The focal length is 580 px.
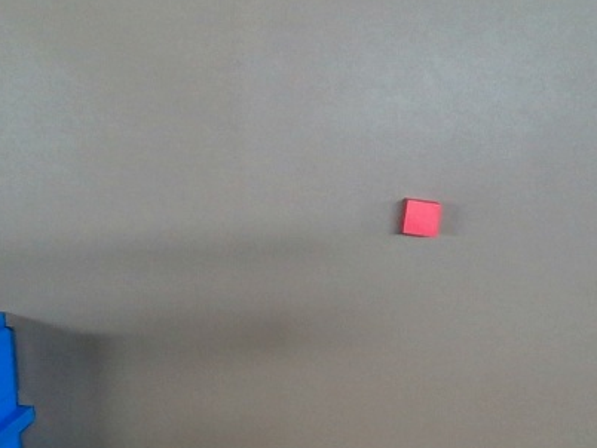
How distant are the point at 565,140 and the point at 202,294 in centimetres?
43.2

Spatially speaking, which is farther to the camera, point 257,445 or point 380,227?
point 257,445

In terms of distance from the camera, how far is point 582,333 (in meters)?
0.620

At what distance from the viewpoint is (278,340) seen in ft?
2.163

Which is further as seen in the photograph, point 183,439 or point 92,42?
point 183,439

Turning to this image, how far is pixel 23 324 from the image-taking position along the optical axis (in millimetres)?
690

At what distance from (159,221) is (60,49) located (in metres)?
0.210

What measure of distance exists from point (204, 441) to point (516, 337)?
0.388 meters

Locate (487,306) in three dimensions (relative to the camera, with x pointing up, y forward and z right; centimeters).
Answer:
(-9.3, 62.8, 21.3)

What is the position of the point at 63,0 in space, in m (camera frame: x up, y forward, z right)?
(0.234, 0.636, -0.246)

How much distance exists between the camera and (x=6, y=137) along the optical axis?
662 millimetres

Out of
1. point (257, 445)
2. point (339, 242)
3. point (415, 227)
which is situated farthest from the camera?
point (257, 445)

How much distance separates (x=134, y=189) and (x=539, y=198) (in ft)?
1.460

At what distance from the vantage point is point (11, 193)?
2.199 feet

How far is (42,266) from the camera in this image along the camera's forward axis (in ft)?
2.225

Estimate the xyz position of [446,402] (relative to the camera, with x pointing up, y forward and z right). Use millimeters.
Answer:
(-209, 647, 172)

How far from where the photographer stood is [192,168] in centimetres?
64.4

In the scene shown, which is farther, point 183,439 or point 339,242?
point 183,439

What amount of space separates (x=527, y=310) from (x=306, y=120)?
1.061ft

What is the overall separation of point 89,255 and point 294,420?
0.304 meters

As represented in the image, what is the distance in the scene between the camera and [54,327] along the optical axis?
686 millimetres

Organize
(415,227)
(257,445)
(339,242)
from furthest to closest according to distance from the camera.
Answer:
(257,445)
(339,242)
(415,227)

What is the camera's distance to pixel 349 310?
25.41 inches
